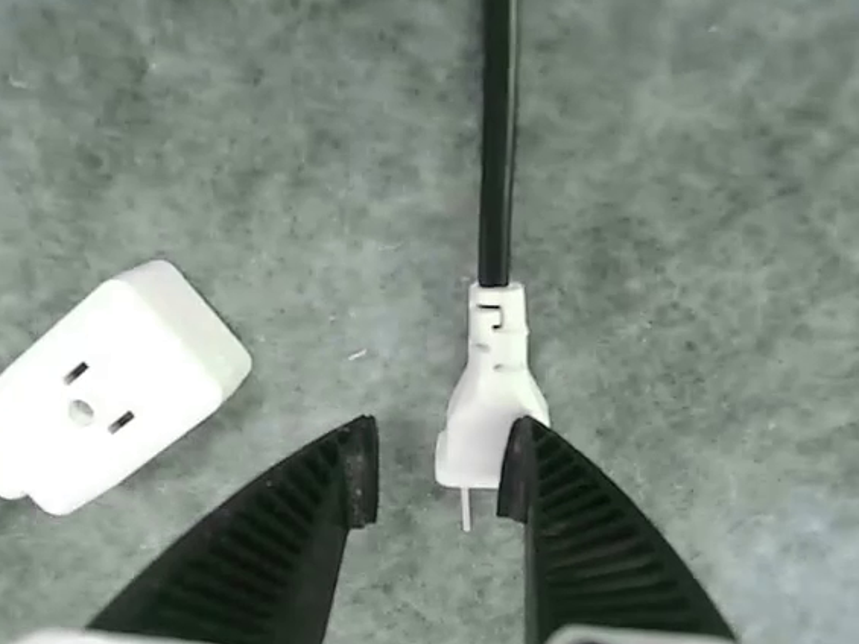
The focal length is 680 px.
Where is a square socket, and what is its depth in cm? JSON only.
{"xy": [105, 388], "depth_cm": 12.4}
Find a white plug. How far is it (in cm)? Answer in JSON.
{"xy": [490, 388], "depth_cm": 12.9}
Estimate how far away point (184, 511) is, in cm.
16.5
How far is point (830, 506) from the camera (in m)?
0.141
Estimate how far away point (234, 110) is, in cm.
12.1
